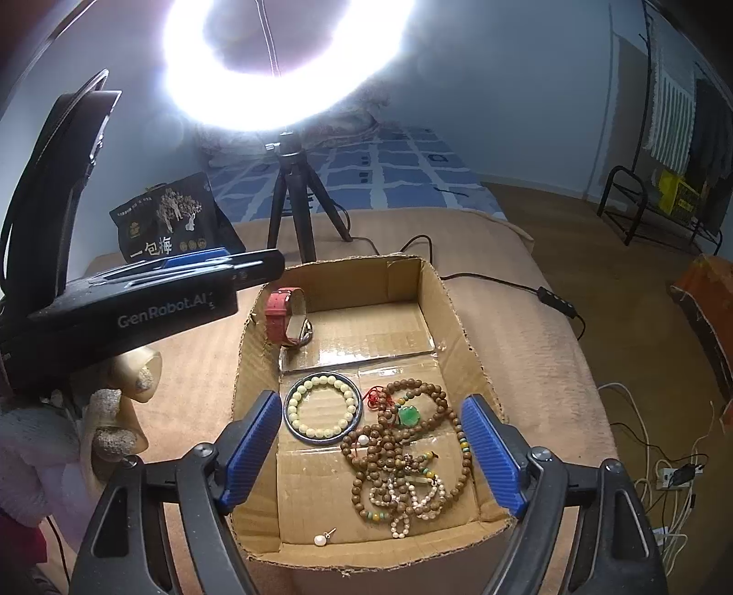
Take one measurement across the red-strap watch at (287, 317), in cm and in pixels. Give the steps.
True size ≈ 5.8 cm
Edges: (285, 287), (291, 348)
Size in pixels = √((291 − 285)² + (348 − 287)²) = 61 px
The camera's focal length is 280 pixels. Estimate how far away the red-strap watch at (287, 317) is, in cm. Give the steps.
Distance = focal length × true size / size in pixels = 280 × 5.8 / 61 = 26.6 cm
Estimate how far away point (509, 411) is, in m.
0.231
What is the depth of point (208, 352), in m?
0.295
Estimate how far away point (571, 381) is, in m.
0.246
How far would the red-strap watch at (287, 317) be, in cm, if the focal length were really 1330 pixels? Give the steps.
Distance = focal length × true size / size in pixels = 1330 × 5.8 / 61 = 126.5 cm
